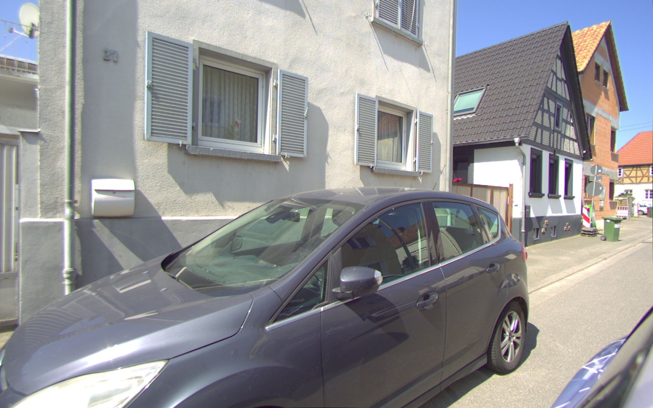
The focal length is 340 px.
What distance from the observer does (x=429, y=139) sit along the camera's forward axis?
702 cm

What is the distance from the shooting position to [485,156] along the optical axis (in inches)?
463

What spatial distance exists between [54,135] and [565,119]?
51.1ft

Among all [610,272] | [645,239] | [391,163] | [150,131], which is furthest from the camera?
[645,239]

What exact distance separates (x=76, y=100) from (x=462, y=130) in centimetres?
1131

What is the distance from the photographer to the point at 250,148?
16.0 feet

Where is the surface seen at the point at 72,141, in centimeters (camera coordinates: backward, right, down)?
(-336, -249, -56)

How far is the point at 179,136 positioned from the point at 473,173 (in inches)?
404

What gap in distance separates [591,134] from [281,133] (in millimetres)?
18803

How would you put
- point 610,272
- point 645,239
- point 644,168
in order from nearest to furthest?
point 610,272, point 645,239, point 644,168

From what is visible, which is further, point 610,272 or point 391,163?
point 610,272

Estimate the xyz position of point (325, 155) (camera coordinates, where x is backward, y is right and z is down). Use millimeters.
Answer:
(-5508, 58, -693)

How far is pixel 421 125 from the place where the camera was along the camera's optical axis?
6894mm

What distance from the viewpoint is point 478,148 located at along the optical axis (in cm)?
1153

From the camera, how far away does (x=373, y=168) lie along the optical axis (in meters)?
6.10

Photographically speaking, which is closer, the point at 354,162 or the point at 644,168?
the point at 354,162

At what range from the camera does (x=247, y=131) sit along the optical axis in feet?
16.7

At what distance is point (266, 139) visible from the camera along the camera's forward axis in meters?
4.95

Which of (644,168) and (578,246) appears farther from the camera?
(644,168)

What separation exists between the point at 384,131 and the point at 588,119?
12370mm

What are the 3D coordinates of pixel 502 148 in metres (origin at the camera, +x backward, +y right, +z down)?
(-10.92, 5.83, -1.62)

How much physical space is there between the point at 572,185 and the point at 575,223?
1522 millimetres

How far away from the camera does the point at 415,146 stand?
6.85 metres
